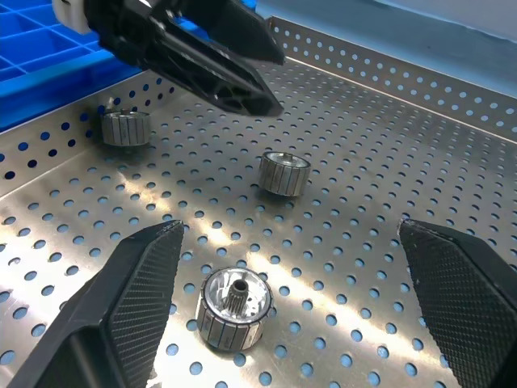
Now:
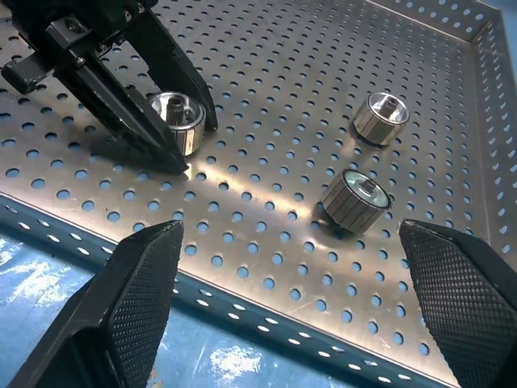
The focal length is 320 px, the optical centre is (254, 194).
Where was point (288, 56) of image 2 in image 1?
[391, 190]
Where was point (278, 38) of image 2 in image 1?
[379, 168]
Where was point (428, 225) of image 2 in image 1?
on the gripper
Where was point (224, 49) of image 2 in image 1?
[318, 183]
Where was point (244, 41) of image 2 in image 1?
[340, 172]
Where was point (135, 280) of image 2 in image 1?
on the gripper
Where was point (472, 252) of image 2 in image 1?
on the gripper
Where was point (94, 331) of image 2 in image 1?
on the gripper
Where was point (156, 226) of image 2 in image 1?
on the gripper
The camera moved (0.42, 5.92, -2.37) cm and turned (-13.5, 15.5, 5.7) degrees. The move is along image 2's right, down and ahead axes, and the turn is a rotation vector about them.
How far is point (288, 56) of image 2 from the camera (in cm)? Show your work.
In image 1: (391, 190)
Lens distortion: small
With the camera's turn undone = (391, 190) rotated by (13.5, -15.5, -5.7) degrees = (295, 107)
Shift in y = 107 − 56 = 51 px
Pixels from centre = 107 − 194 = -87 px
Depth = (focal length × move down − pixels from centre × move ahead) ÷ shift = (320 × 5.92 − (-87) × (-2.37)) ÷ 51 = (1894.4 − 206.19) ÷ 51 = 1688.21 ÷ 51 = 33.1 cm
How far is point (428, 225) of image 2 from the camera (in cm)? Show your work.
In image 1: it moves with the camera, so can't triangulate
Depth ≈ 9.2 cm
